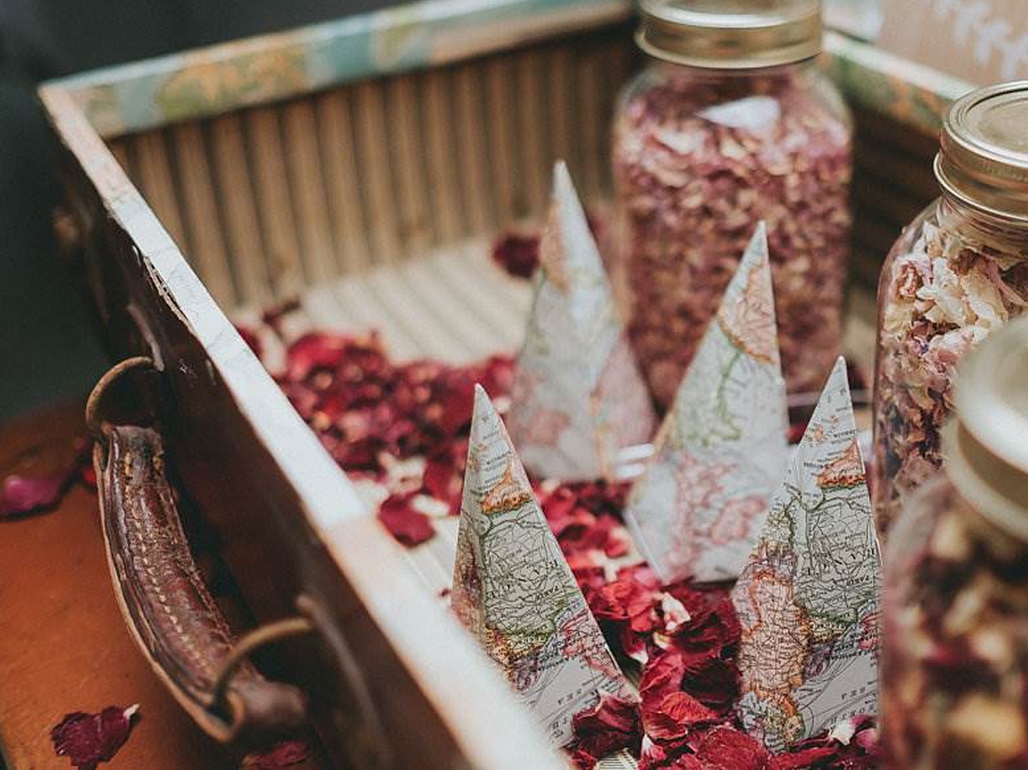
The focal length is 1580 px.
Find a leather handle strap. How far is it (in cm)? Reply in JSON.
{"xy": [180, 590], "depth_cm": 48.7}
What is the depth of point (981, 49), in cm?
63.9
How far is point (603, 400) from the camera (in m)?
0.63
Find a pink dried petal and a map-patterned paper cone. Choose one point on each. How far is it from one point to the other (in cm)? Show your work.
Pink dried petal: at (675, 716), depth ≈ 50.7 cm
Map-patterned paper cone: at (813, 589), depth ≈ 48.6 cm
Difference in the image plane ≈ 6.1 cm
Depth difference = 50.7 - 48.6 = 2.1 cm
Straight-line distance = √(difference in the image plane² + depth difference²) = √(6.1² + 2.1²) = 6.5 cm
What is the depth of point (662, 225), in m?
0.64
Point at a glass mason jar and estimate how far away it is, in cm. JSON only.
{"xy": [1023, 244], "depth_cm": 48.1}
